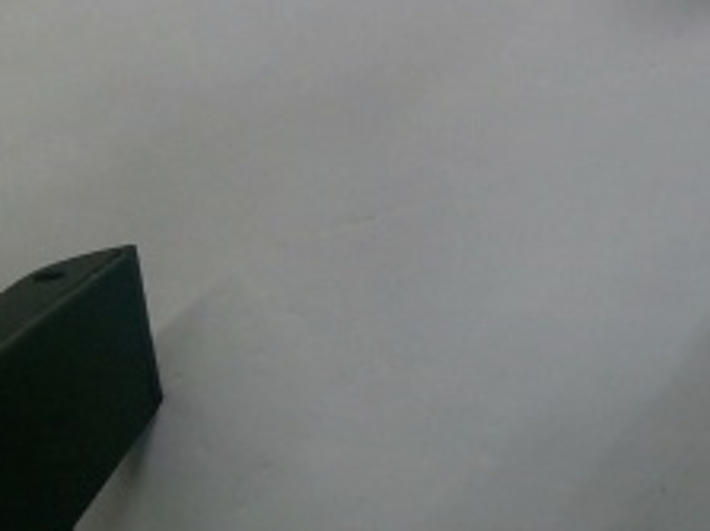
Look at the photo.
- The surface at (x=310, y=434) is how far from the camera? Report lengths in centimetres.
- 9.4 cm
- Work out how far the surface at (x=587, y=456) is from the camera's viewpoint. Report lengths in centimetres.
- 8.9 cm
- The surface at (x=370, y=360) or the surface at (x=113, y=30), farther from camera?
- the surface at (x=113, y=30)
